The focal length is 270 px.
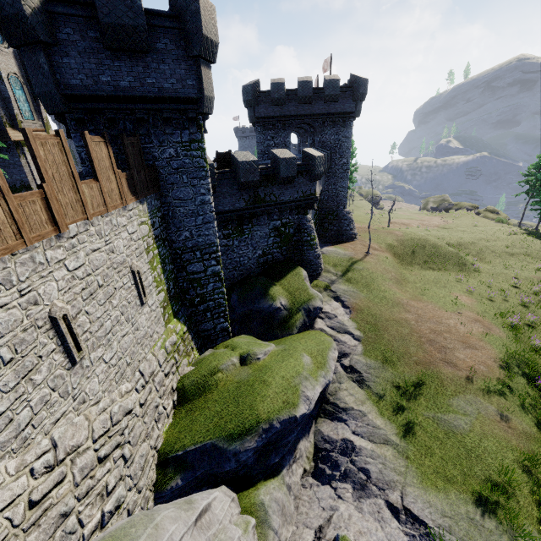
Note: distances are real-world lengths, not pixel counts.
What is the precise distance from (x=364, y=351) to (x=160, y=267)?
12704 mm

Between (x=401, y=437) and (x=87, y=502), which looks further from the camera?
(x=401, y=437)

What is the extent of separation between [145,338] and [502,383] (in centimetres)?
1673

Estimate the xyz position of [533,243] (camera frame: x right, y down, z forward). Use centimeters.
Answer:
(3170, -321, 3256)

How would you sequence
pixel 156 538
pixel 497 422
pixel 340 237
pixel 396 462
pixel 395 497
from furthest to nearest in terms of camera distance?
pixel 340 237 > pixel 497 422 > pixel 396 462 > pixel 395 497 > pixel 156 538

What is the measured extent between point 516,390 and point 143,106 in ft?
68.2

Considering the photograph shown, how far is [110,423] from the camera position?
7.62 meters

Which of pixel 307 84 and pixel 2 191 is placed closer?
pixel 2 191

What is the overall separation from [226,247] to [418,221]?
44.6 metres

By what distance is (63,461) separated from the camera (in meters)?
6.04

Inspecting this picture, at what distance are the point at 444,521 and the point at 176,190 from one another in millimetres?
15550

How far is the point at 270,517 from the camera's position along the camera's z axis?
29.1 feet

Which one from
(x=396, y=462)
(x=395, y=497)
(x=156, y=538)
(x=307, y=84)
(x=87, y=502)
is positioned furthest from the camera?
(x=307, y=84)

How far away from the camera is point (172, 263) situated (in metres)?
13.0

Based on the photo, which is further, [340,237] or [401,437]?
[340,237]

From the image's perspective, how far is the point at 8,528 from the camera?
4.71m

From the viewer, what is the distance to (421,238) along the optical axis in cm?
3053

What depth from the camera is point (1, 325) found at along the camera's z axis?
503cm

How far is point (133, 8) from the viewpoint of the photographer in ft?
28.6

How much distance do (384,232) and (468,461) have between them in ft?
86.2

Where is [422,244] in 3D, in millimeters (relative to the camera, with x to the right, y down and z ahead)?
(16697, -2837, 29766)

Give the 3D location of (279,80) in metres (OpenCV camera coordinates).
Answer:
(0.83, -17.75, 25.30)

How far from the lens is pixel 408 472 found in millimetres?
10258
